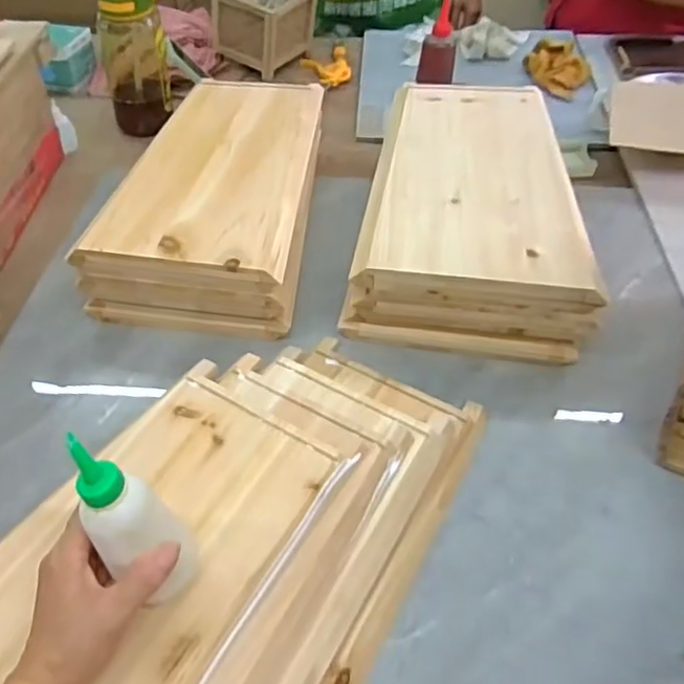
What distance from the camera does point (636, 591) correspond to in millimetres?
582

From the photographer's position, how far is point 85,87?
118.8cm

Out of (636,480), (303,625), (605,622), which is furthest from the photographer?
(636,480)

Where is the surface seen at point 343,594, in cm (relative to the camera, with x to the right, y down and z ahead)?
(-0.4, 20.4, 53.2)

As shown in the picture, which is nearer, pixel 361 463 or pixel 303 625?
pixel 303 625

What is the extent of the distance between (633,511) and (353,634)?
28.4 centimetres

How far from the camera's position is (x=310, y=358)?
0.725 metres

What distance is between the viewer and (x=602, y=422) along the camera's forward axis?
0.705 m

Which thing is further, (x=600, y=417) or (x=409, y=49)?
(x=409, y=49)

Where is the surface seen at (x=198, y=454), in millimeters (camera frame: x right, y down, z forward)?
(-132, 100, 566)

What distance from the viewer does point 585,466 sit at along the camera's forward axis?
26.47 inches

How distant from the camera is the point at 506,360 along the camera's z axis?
2.474ft

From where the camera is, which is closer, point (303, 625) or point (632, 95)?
point (303, 625)

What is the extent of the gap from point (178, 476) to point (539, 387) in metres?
0.400

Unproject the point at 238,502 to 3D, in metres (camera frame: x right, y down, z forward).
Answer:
(-0.090, 0.134, 0.535)

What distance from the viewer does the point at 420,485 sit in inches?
23.99

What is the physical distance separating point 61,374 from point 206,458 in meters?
0.241

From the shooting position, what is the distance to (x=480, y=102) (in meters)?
0.948

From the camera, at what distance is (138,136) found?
42.23 inches

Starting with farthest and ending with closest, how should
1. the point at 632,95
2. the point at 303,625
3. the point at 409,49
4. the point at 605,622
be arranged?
the point at 409,49 > the point at 632,95 > the point at 605,622 > the point at 303,625

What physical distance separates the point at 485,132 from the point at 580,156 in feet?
0.852

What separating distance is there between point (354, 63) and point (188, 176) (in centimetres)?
58.1

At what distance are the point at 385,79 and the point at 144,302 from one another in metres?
0.712
